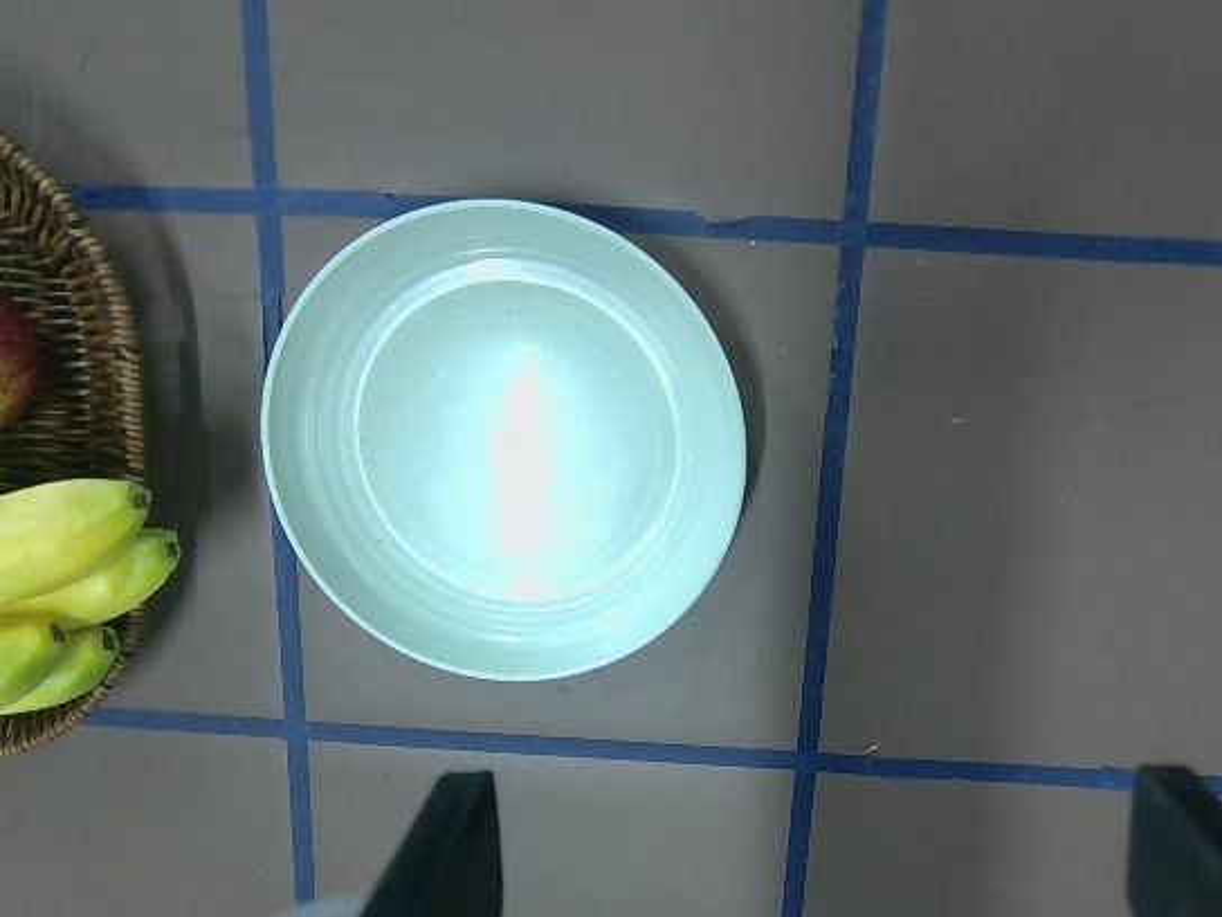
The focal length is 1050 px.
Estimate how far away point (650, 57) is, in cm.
41.0
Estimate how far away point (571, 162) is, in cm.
42.2
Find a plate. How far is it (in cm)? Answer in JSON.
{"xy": [502, 416], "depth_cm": 44.6}
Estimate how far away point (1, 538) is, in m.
0.368
